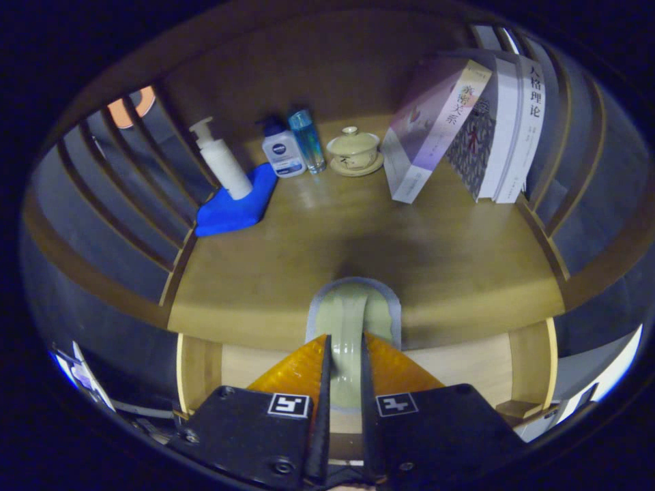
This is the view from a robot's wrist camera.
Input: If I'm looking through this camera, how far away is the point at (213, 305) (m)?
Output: Estimated at 0.242 m.
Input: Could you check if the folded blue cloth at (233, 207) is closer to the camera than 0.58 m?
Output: yes
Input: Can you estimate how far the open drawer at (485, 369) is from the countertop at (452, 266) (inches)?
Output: It comes to 8.1 in.
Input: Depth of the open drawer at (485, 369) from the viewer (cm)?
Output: About 19.8 cm.
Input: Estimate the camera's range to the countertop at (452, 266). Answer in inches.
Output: It's about 7.5 in away.
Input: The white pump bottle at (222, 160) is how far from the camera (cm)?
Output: Close to 30.8 cm.
